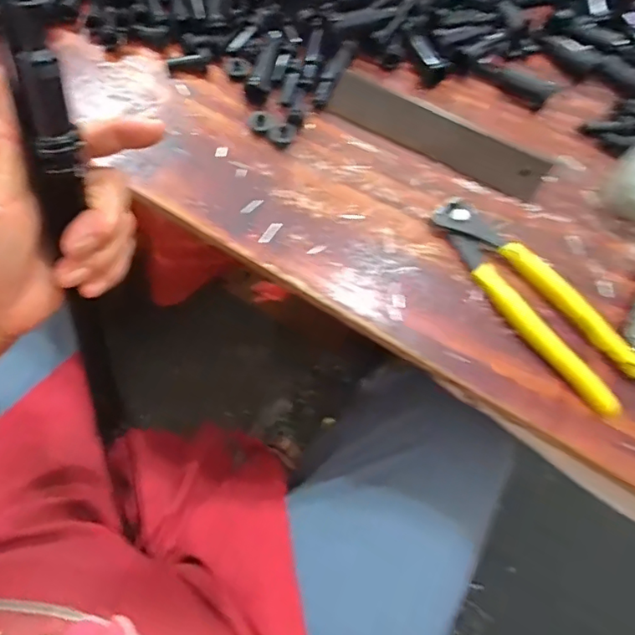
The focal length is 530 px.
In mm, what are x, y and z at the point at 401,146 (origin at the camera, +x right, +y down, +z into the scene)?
(68, -140, 426)

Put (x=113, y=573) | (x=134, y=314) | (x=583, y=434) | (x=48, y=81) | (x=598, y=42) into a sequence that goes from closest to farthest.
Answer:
(x=48, y=81), (x=583, y=434), (x=113, y=573), (x=598, y=42), (x=134, y=314)

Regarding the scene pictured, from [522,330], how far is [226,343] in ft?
2.50

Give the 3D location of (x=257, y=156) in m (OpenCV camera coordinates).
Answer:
(-0.047, -0.125, 0.393)

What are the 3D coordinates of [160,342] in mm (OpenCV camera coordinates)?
(-318, 48, 1043)

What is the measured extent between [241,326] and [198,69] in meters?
0.71

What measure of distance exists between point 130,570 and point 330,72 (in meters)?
0.43

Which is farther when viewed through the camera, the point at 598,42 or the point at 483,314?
the point at 598,42

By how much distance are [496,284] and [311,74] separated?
0.22 meters

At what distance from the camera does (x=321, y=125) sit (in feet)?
1.35

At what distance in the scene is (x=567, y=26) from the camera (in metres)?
0.48

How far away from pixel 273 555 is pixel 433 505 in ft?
0.49

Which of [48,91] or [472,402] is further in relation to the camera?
[472,402]

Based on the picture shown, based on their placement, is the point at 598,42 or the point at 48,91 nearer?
the point at 48,91

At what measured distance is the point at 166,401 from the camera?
41.61 inches

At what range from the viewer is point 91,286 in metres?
0.27

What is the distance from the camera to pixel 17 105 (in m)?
0.21

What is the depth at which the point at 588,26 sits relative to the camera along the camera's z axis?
48.2 centimetres

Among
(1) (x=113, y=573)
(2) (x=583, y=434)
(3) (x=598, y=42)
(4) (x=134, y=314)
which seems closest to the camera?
(2) (x=583, y=434)

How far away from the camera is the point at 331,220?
1.277ft

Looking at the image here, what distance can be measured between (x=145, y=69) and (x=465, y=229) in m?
0.29

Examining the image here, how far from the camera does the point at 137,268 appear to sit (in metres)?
0.99

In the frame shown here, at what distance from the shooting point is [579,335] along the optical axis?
1.306 feet
